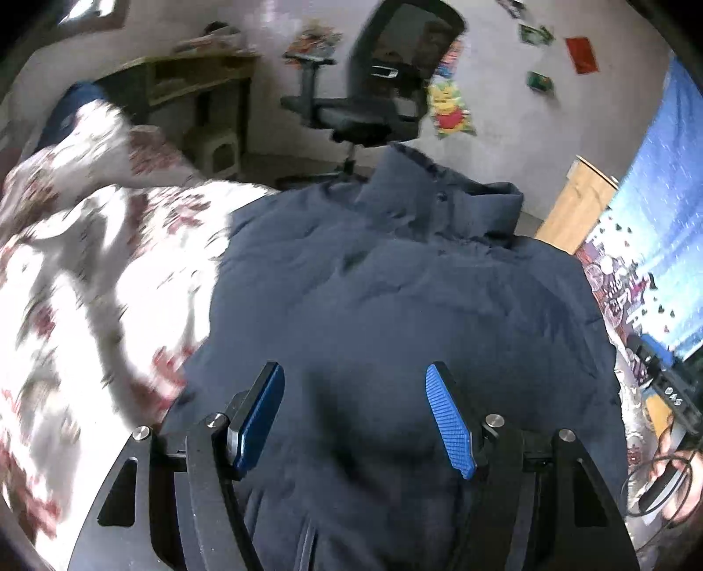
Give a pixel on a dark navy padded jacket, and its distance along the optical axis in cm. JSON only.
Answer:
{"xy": [416, 298], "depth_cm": 20.4}

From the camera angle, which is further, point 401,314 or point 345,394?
point 401,314

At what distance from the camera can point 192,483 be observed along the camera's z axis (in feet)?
0.144

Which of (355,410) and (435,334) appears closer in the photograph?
(355,410)

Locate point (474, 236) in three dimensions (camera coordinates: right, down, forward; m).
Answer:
(0.166, -0.081, 0.335)

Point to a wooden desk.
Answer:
[193,84]

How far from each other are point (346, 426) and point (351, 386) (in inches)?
1.02

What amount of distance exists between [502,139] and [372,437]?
2024mm

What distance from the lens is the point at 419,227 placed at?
12.94 inches

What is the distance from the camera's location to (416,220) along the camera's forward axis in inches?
12.91

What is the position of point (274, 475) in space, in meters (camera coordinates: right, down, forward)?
(-0.049, 0.114, 0.138)

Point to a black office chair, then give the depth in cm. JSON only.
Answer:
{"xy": [377, 110], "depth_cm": 71.7}

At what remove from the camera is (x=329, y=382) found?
16.3cm

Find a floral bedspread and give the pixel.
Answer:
(110, 272)

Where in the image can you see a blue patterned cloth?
(659, 229)

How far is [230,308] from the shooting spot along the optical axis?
19.0cm

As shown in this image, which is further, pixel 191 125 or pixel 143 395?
pixel 191 125

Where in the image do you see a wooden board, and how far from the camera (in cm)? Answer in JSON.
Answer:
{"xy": [575, 207], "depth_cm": 91.9}

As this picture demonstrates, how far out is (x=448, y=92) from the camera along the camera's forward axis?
4.049 feet

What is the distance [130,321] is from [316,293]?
216 millimetres

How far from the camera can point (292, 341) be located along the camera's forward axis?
0.176 m

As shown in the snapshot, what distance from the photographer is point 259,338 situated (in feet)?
0.577

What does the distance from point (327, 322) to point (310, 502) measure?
0.125 metres
